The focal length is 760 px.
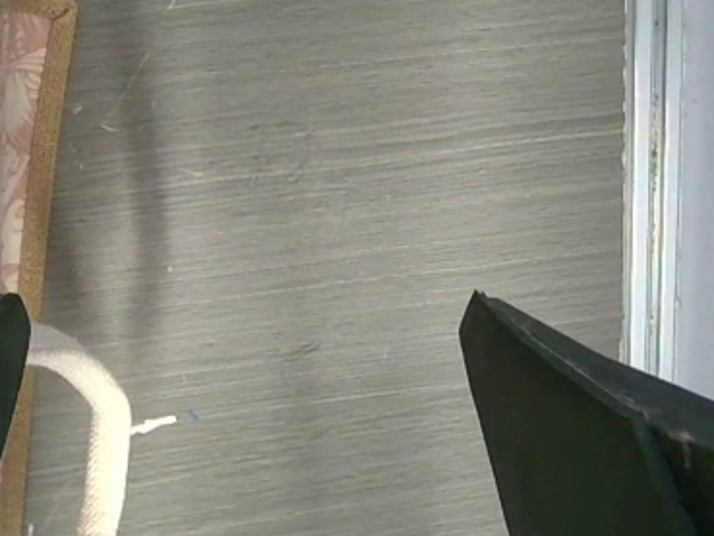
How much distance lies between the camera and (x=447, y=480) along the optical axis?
18.36 inches

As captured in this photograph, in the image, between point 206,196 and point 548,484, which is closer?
point 548,484

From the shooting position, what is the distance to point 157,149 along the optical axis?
38.0 centimetres

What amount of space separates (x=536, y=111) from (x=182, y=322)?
0.223 meters

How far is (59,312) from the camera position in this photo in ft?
1.279

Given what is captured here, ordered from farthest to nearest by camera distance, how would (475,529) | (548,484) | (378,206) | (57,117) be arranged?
(475,529) → (378,206) → (57,117) → (548,484)

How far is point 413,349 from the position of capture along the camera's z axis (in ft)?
1.444

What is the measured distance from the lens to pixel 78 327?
1.296 feet

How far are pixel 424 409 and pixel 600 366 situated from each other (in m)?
0.348

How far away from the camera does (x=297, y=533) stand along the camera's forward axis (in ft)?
1.489

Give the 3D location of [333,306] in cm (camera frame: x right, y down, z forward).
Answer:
(-1.4, 2.1, 42.3)

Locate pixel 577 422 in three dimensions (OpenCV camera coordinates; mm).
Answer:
(28, 20, 104)

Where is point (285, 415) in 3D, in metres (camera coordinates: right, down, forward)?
(-0.041, 0.083, 0.433)

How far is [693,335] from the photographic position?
0.487 metres

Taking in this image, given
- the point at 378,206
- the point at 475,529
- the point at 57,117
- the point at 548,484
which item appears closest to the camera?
the point at 548,484

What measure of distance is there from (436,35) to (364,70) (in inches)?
1.64

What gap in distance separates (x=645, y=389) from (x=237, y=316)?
12.89 inches

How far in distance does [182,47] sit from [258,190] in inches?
3.28

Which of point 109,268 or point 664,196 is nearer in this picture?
point 109,268

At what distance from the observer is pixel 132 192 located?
383mm

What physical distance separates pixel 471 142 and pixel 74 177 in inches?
8.30

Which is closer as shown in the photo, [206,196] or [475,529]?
[206,196]

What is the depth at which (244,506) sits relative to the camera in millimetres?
442
